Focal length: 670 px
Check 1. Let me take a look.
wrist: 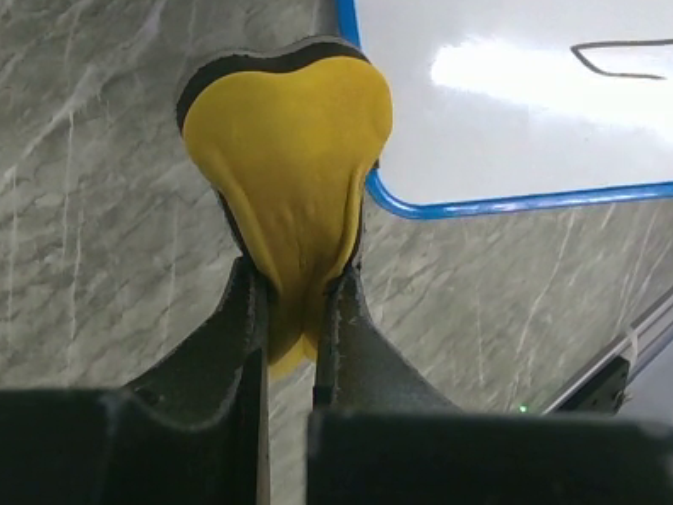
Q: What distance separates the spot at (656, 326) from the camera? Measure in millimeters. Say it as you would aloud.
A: Five hundred ninety-nine millimetres.
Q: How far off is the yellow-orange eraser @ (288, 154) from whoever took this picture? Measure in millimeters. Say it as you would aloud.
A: One hundred sixteen millimetres.
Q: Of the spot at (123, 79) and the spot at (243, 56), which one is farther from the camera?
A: The spot at (123, 79).
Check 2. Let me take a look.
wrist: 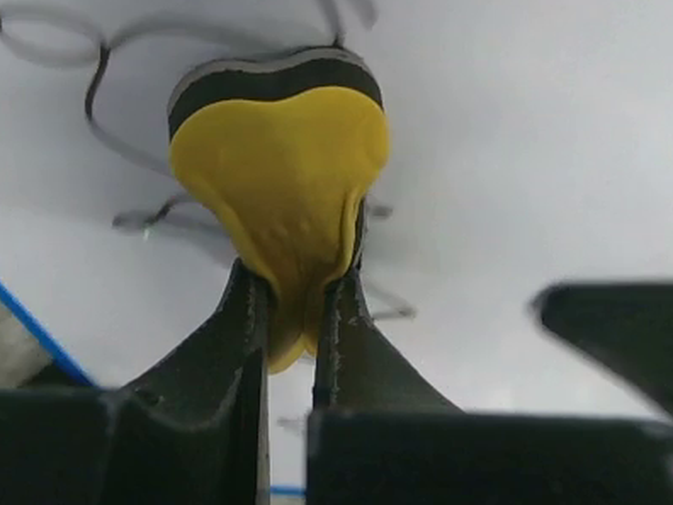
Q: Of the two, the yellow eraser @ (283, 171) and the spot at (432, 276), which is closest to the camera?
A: The yellow eraser @ (283, 171).
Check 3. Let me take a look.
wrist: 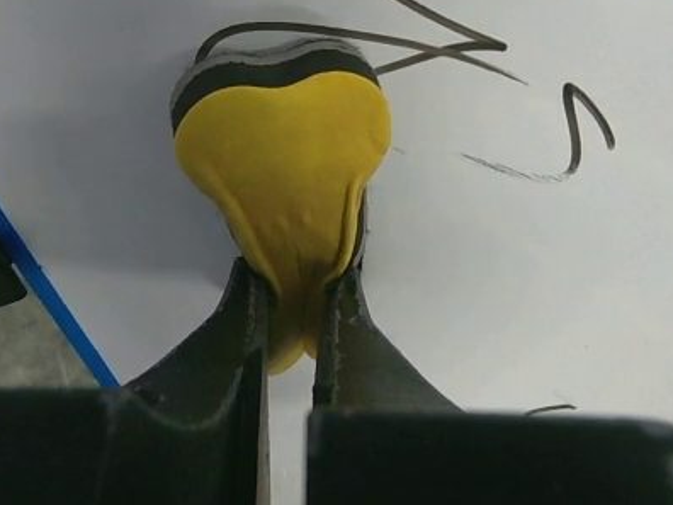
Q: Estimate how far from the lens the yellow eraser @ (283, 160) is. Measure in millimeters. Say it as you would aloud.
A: One hundred sixteen millimetres.
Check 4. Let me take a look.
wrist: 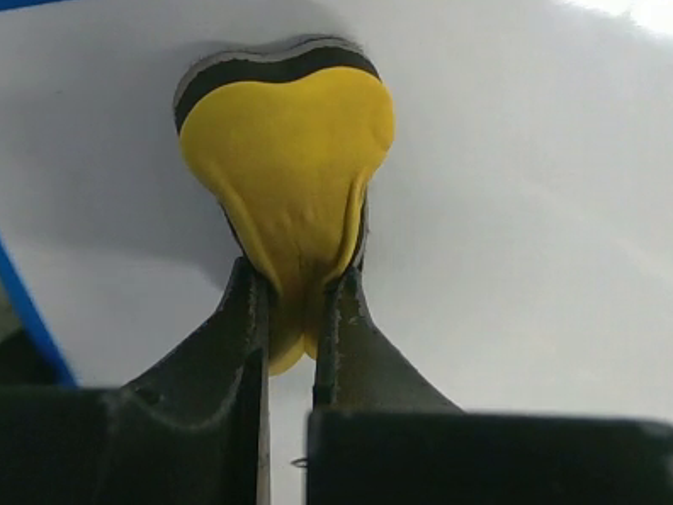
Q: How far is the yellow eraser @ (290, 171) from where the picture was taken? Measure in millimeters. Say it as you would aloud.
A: One hundred sixteen millimetres.
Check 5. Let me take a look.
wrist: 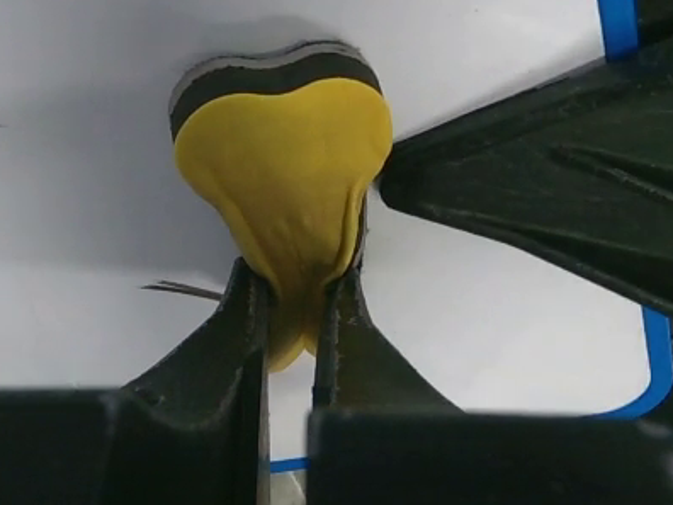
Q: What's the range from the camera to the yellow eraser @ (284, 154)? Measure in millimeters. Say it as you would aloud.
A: One hundred thirteen millimetres.
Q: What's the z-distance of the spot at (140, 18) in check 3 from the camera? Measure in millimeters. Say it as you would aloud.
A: One hundred twenty-seven millimetres.
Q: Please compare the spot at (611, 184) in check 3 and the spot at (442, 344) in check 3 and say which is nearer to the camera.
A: The spot at (611, 184) in check 3.
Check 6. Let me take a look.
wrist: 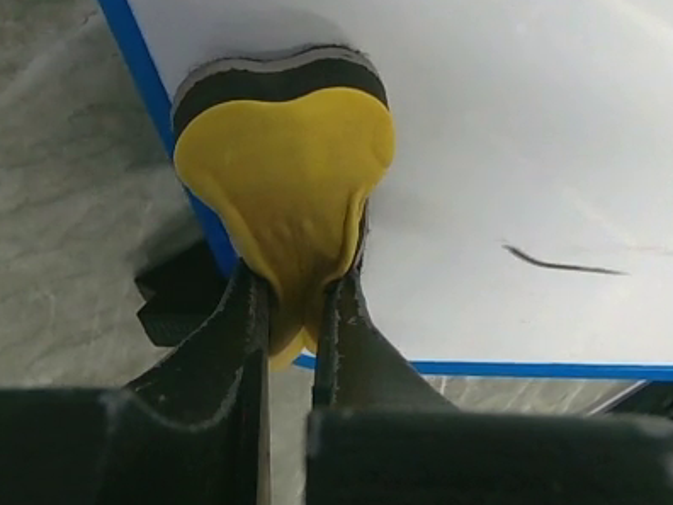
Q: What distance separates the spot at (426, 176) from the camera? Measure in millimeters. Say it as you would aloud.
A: One hundred forty-three millimetres.
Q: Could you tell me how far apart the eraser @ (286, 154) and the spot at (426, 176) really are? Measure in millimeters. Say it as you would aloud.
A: Forty millimetres.
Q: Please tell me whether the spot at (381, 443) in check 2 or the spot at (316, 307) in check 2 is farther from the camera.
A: The spot at (316, 307) in check 2.
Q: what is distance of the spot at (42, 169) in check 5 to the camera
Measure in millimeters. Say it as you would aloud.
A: One hundred forty-one millimetres.
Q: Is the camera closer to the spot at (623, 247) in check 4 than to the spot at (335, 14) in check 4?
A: No.
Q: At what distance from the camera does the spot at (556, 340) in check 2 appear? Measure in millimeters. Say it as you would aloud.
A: One hundred sixty-one millimetres.
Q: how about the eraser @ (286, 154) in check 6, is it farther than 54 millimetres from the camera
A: Yes.
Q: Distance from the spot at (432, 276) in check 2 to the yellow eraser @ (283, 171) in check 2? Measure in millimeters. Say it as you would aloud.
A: Fifty-six millimetres.
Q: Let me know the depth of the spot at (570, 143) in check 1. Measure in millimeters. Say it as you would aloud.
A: Two hundred twelve millimetres.
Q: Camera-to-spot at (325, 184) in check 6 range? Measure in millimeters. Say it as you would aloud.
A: One hundred twenty millimetres.
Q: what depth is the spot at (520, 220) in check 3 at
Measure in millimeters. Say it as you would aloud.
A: One hundred forty-eight millimetres.
